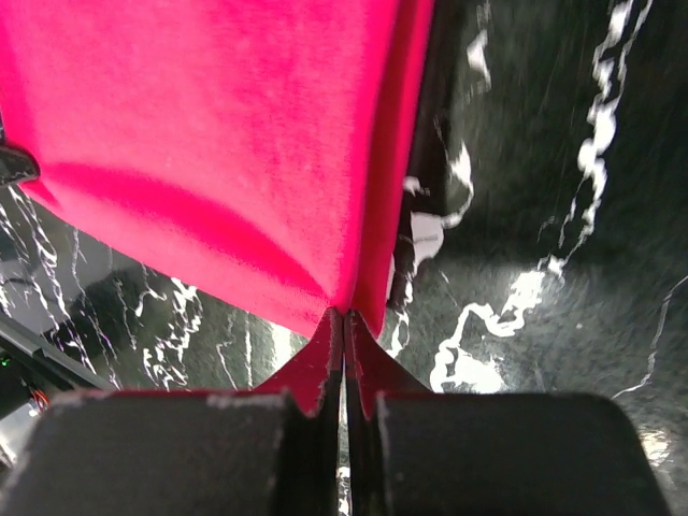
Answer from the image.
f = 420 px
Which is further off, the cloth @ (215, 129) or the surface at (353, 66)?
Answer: the cloth @ (215, 129)
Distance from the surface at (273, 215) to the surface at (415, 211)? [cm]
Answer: around 5.3 cm
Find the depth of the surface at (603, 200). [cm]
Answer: around 12.5 cm
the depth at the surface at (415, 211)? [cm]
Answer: around 15.7 cm
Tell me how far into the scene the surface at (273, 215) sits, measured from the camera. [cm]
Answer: around 15.9 cm
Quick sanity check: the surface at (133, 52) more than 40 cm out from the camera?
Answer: nope
